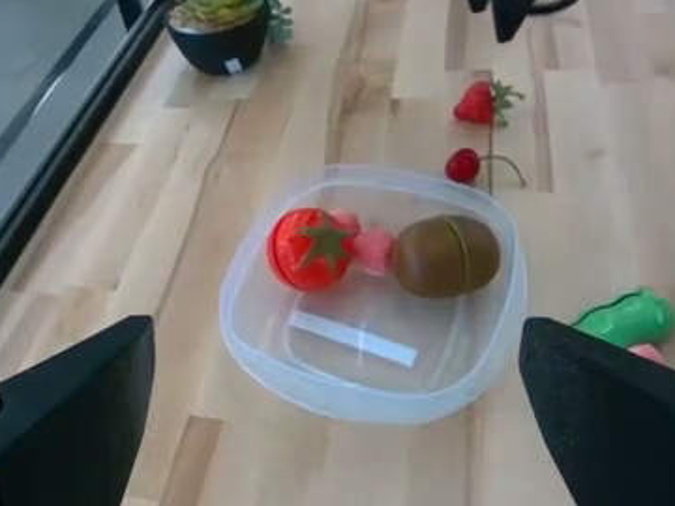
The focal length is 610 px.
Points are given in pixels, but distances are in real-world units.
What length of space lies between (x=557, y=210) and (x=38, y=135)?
206.2 centimetres

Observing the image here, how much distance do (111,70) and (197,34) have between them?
0.386 ft

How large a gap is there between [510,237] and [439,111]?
18.5 cm

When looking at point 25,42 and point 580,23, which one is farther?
point 25,42

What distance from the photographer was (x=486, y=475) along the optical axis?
334mm

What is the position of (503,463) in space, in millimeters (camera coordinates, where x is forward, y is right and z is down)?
(338, 88, 113)

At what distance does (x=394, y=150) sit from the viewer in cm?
50.5

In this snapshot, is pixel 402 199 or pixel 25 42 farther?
pixel 25 42

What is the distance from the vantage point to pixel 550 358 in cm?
10.0

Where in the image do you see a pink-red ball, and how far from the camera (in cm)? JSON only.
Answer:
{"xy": [310, 250], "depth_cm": 38.0}

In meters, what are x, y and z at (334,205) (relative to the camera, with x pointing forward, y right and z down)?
(0.470, -0.003, -0.037)

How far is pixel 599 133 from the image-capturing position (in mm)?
495

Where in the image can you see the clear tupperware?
(374,298)

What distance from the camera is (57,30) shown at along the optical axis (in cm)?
251.1

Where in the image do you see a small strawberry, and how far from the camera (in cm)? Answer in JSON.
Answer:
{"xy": [482, 100], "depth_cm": 50.3}

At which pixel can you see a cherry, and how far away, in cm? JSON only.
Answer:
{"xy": [464, 165], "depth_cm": 46.4}

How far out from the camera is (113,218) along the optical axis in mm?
484

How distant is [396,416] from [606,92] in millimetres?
357

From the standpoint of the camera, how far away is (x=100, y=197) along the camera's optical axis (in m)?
0.500

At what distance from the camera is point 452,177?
0.469m

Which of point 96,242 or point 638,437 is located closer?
point 638,437
